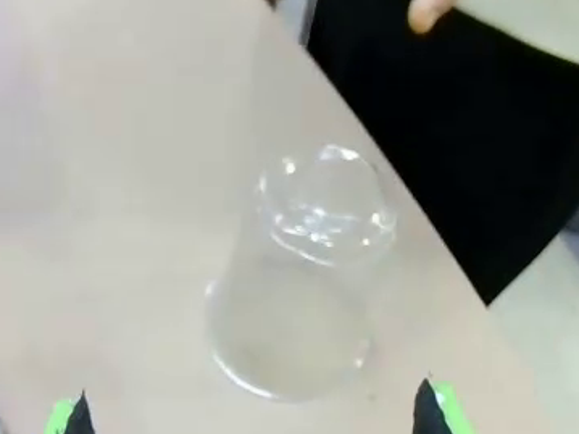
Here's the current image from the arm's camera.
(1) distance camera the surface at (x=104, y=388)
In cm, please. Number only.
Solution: 27.0
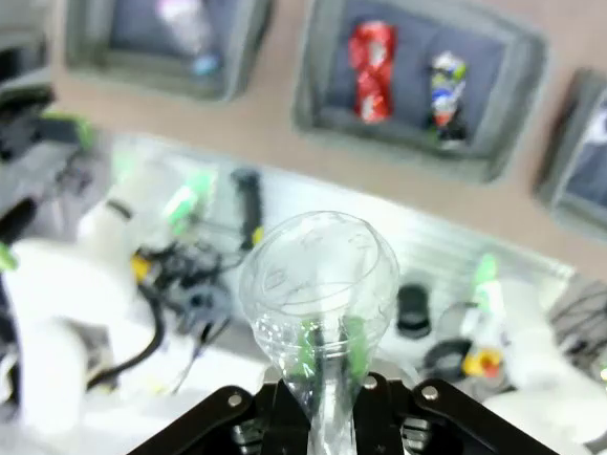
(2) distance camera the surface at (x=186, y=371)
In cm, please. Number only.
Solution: 96.3
